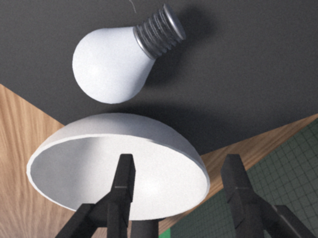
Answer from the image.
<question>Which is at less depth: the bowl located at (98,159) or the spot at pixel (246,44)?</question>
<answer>spot at pixel (246,44)</answer>
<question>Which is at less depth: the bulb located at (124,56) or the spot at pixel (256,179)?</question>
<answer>bulb located at (124,56)</answer>
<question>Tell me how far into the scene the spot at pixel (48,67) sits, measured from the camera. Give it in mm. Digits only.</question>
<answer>185</answer>
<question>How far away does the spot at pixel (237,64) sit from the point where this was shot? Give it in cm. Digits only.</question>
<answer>18.0</answer>
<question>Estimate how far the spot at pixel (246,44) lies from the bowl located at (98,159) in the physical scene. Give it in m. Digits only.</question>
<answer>0.226</answer>
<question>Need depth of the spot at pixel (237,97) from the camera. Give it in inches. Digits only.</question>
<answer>8.2</answer>
